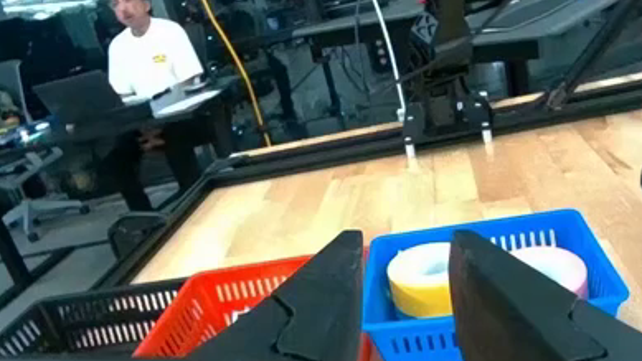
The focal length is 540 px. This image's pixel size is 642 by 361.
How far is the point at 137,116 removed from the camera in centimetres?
219.9

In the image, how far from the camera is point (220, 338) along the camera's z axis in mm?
64

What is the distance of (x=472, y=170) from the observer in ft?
2.099

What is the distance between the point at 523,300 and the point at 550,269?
0.923 feet

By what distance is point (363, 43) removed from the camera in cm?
149.5

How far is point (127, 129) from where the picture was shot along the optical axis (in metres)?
2.141

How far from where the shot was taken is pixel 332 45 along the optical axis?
149.4 centimetres

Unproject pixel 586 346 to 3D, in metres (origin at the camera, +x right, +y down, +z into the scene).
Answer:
(0.031, 0.019, 0.060)

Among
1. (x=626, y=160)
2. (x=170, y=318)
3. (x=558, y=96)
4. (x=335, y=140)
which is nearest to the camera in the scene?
(x=170, y=318)

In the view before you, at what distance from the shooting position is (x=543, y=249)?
347 millimetres

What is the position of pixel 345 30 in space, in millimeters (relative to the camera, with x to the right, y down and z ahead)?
(69, -412, 1450)

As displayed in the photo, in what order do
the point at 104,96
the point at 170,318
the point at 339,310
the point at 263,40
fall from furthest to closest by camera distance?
1. the point at 263,40
2. the point at 104,96
3. the point at 170,318
4. the point at 339,310

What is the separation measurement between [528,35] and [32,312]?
0.973m

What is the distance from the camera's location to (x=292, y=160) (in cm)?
83.0

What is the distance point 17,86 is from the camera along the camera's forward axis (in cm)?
306.8

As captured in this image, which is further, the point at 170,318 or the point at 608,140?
the point at 608,140

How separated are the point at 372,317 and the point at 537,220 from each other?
0.477ft

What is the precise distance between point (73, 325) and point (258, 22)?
3042 mm

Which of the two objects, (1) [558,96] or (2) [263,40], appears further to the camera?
(2) [263,40]

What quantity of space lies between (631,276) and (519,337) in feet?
1.230

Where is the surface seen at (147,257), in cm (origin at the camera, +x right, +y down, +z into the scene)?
(-20.3, 9.1, 64.5)

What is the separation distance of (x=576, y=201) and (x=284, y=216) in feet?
1.086
